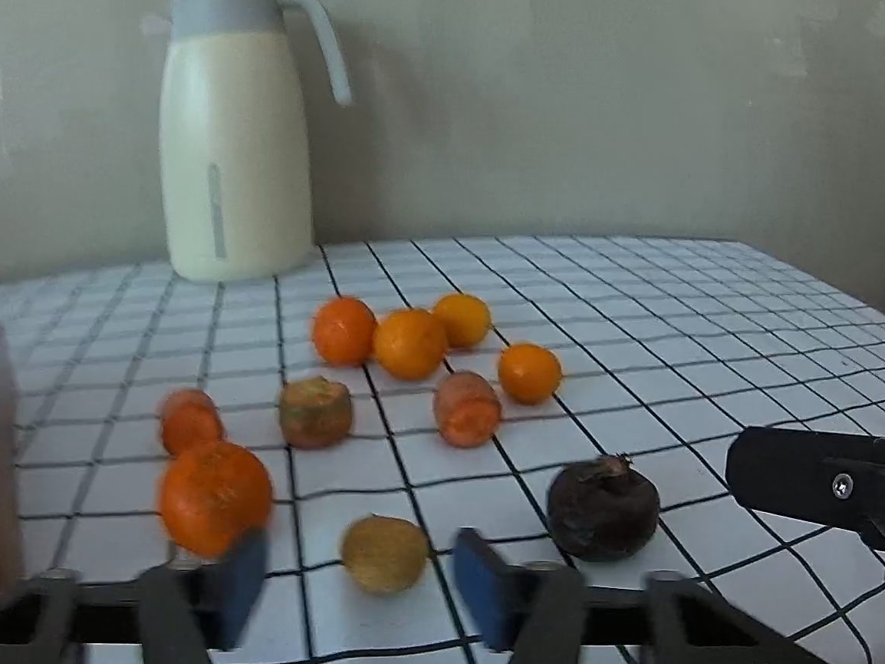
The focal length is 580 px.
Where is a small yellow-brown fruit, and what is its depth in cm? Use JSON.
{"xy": [385, 553], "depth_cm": 17.7}
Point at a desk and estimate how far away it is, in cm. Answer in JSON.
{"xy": [705, 333], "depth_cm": 37.5}
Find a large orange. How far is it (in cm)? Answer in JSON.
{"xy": [216, 498], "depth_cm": 18.7}
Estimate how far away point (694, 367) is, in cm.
32.6
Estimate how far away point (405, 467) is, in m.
0.248
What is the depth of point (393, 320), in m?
0.305
